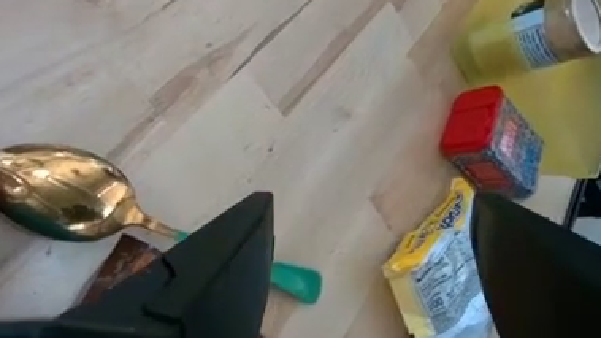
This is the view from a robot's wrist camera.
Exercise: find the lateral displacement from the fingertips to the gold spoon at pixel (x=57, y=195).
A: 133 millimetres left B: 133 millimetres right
A
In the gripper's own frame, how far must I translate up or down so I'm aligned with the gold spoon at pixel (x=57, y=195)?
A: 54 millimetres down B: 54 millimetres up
A
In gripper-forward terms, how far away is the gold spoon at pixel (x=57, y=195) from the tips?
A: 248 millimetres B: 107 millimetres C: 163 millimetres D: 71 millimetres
B
